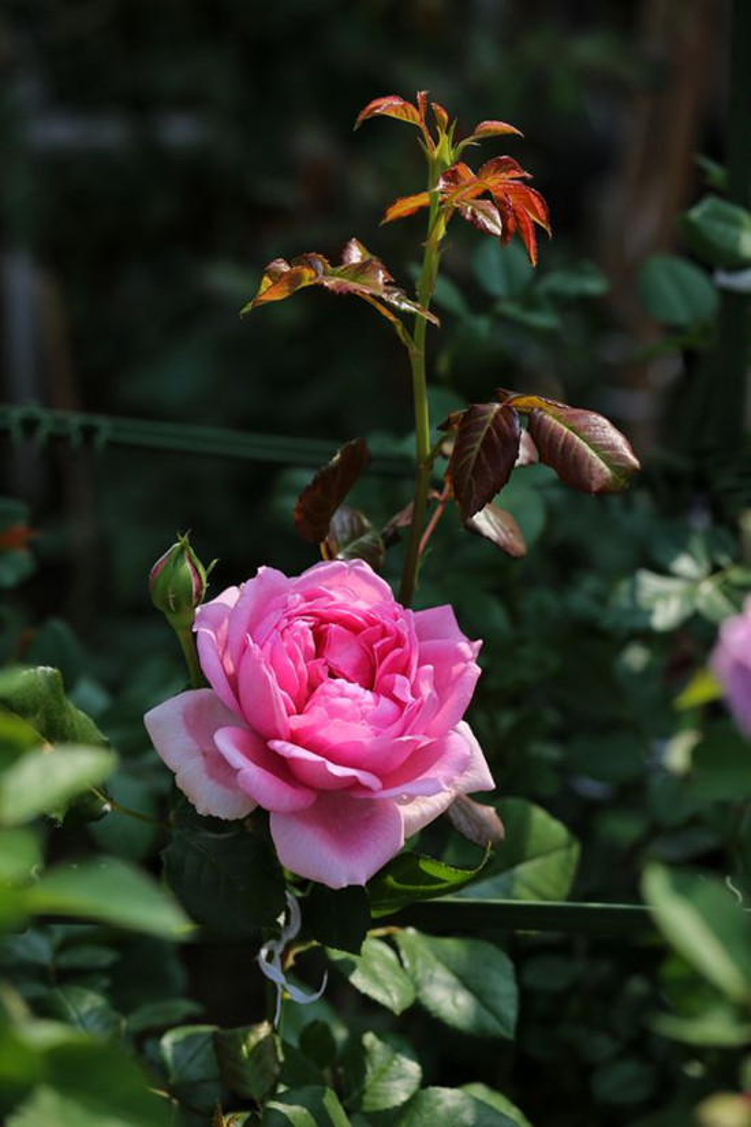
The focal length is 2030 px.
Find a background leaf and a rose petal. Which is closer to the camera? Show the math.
Background leaf: at (462, 982), depth ≈ 62.6 cm
Rose petal: at (339, 839), depth ≈ 53.5 cm
Comparison: 53.5 < 62.6
Answer: rose petal
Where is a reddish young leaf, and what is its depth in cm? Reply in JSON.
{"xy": [337, 280], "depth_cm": 55.8}
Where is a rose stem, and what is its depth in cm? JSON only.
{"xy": [419, 388], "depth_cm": 58.4}
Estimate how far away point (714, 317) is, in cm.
81.2
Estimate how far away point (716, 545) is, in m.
0.778
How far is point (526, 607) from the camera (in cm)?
81.0
